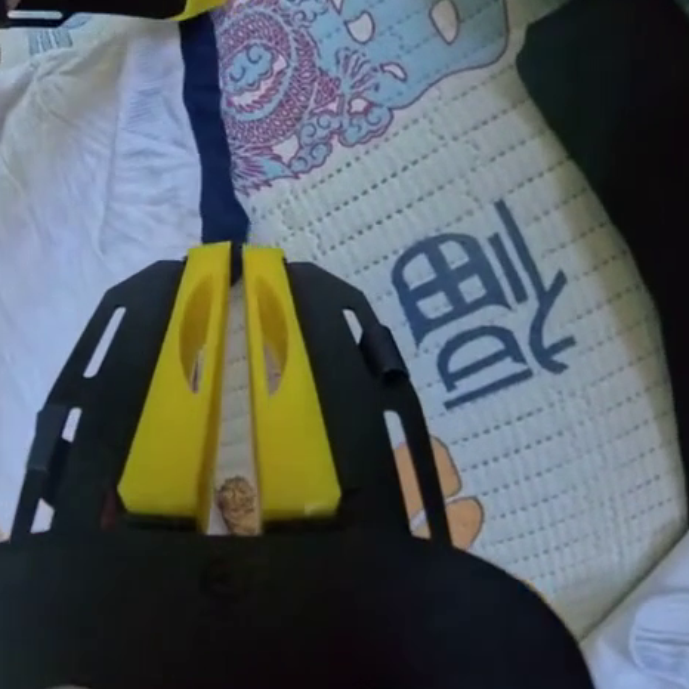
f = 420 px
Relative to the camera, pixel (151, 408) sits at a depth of 71 millimetres.
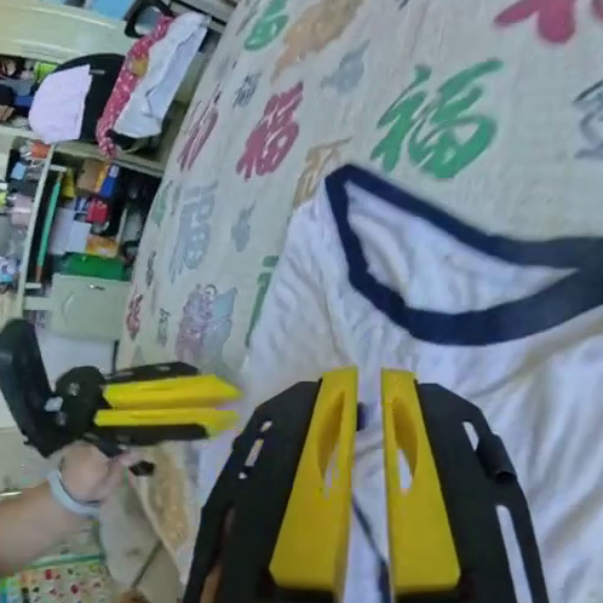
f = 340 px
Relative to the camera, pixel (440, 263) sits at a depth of 198 millimetres.
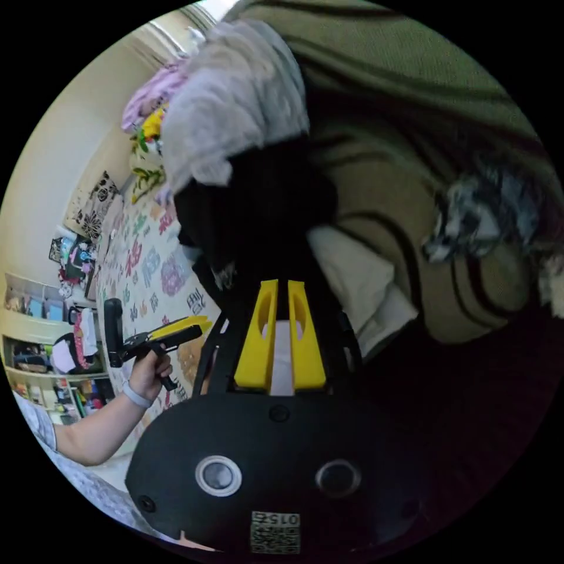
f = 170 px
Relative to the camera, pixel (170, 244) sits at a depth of 520 millimetres.
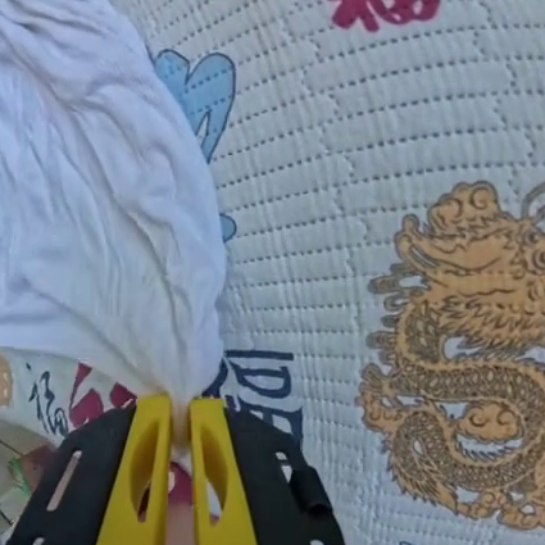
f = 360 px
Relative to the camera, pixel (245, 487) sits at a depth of 73 millimetres.
